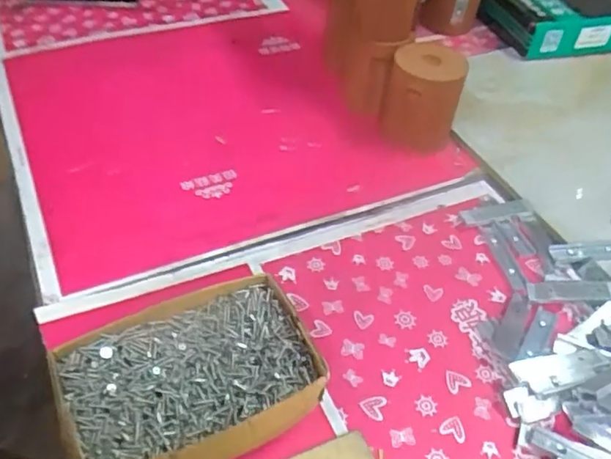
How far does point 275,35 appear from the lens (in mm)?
786

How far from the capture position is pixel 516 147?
642mm

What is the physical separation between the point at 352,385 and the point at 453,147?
1.044 feet

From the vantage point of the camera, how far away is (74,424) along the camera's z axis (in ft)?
1.201

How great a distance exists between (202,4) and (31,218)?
43.8 cm

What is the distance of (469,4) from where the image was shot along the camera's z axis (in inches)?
31.23

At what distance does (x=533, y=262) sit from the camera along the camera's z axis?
0.541m

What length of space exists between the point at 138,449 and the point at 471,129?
499mm

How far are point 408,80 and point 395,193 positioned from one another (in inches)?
4.53

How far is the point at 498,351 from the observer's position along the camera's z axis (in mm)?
475

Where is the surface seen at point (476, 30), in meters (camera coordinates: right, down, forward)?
(0.244, -0.284, 0.825)

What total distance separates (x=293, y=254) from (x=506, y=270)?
0.651 feet

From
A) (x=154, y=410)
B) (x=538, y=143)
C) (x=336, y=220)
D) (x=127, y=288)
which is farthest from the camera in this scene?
(x=538, y=143)

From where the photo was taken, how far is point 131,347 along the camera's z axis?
41.1 cm

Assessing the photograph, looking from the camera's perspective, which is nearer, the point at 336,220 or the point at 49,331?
the point at 49,331

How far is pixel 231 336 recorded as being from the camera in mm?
437

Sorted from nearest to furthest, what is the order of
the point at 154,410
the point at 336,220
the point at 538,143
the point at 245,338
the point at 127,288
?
the point at 154,410 < the point at 245,338 < the point at 127,288 < the point at 336,220 < the point at 538,143

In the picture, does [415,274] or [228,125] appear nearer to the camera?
[415,274]

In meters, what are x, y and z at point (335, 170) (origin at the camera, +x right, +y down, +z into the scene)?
(0.033, -0.063, 0.622)

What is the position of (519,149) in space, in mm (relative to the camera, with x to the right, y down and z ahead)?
(237, -89, 640)

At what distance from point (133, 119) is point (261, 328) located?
38.6cm

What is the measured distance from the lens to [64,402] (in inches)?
14.70

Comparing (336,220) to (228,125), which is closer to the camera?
(336,220)
